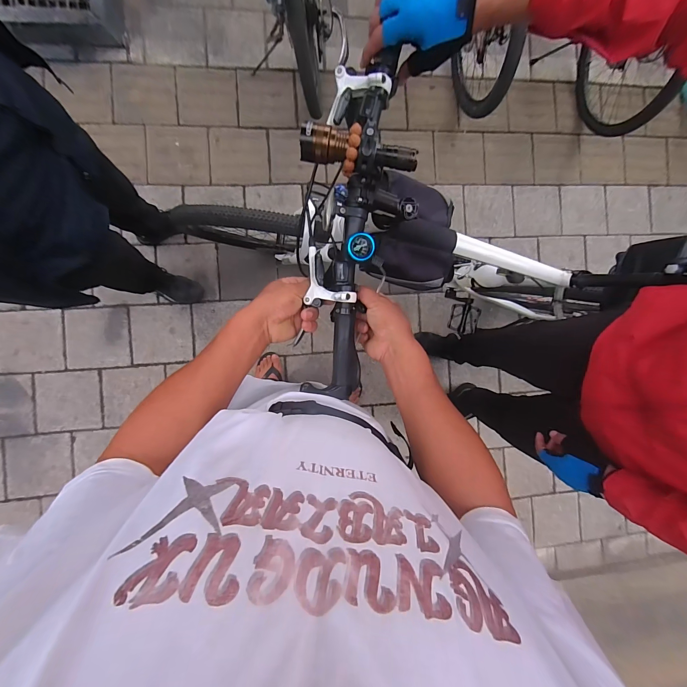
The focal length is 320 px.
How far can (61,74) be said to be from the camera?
3.966 feet

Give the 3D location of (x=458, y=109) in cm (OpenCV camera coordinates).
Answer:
(50.7, -103.5, 139.9)

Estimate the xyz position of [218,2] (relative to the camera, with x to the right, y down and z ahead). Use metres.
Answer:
(-0.507, -1.388, 1.286)

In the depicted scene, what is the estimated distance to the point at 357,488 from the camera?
260 mm

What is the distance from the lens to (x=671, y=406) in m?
0.413

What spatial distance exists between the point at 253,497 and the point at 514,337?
35.37 inches

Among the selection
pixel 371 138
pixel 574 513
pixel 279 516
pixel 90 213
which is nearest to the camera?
pixel 279 516

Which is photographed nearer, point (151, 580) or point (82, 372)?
point (151, 580)

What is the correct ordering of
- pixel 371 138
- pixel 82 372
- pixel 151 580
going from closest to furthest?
pixel 151 580, pixel 371 138, pixel 82 372

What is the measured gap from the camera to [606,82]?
1287 mm

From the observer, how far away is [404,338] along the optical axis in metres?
0.461

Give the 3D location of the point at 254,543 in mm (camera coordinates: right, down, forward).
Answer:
(-54, 122, 192)

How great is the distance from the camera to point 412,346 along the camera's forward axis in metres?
0.456

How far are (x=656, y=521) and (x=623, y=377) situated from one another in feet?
0.675

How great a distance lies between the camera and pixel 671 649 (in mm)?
1268

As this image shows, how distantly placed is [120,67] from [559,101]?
6.136 ft

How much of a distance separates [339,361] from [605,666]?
0.380 meters

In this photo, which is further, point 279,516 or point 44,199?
point 44,199

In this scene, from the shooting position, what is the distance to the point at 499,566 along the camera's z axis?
26.7 cm

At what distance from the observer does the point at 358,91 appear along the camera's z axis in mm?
445

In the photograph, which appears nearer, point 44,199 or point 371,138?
point 371,138

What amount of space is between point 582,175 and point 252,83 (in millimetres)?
1511

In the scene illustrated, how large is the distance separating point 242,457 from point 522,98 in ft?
6.190
